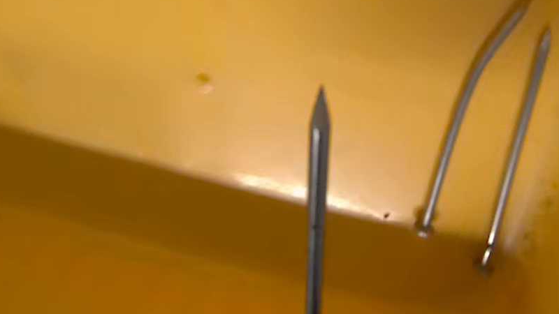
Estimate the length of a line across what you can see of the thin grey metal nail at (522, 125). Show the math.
Physical span ≈ 7.5 cm
Opposite edges: (483, 271), (548, 29)
Span in pixels = sqrt((548 - 483)^2 + (271 - 29)^2) = 251 px
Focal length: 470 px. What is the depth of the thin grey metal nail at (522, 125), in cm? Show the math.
Distance from the camera = focal length * physical span / span in pixels = 470 * 7.5 / 251 = 14.0 cm
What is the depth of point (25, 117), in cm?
16.3
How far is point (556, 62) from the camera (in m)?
0.129
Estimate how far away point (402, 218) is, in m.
0.154
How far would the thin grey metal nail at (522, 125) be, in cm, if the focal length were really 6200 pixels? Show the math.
Distance from the camera = focal length * physical span / span in pixels = 6200 * 7.5 / 251 = 185.3 cm
